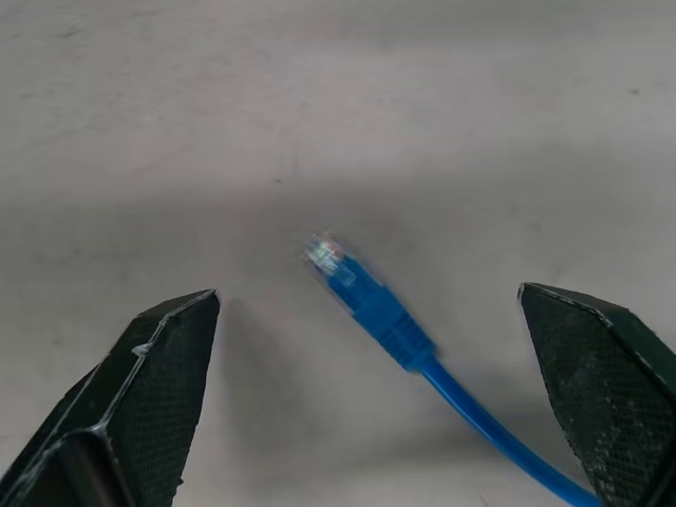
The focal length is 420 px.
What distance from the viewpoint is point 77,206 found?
4.30 inches

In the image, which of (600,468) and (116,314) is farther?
(116,314)

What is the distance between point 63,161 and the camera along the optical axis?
112 mm

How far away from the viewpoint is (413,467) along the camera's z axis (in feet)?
0.327

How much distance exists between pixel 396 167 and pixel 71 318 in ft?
0.303

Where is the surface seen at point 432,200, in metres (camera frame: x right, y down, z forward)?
(0.026, -0.014, 0.110)

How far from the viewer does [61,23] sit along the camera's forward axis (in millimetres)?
119

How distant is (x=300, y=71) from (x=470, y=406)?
99mm

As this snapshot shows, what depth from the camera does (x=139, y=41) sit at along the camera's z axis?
0.386 ft

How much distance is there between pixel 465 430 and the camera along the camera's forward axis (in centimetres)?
10.0

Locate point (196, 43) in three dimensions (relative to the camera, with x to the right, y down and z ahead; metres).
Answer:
(-0.039, -0.060, 0.118)

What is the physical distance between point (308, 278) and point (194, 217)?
34 millimetres

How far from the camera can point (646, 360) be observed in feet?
0.202

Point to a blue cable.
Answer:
[394, 324]

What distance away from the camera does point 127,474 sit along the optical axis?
6.0cm

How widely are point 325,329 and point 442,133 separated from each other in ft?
0.201

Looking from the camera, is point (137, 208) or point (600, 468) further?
point (137, 208)
